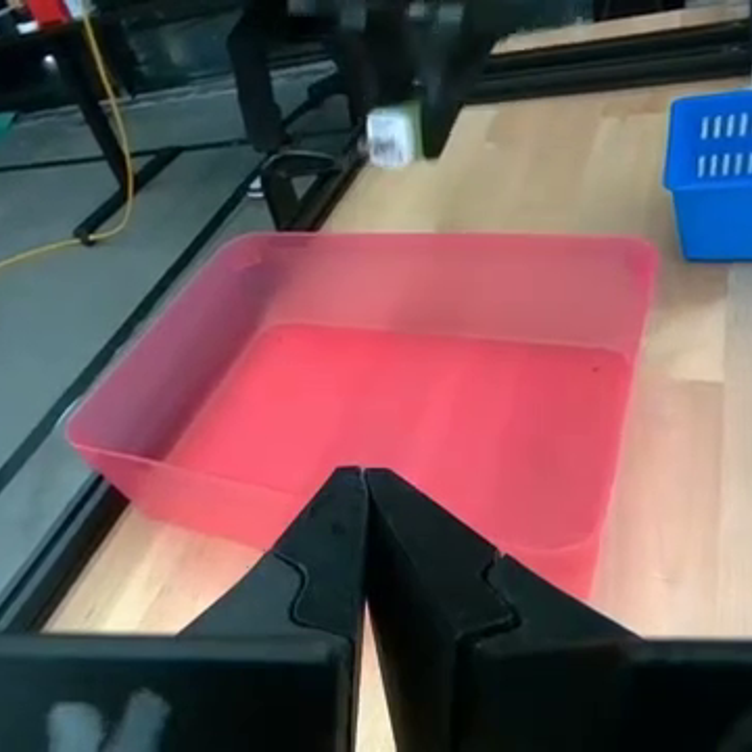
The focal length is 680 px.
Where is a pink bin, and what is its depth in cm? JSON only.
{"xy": [420, 356], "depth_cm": 40.3}
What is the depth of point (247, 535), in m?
0.32
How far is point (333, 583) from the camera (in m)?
0.07
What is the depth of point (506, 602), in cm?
6.3
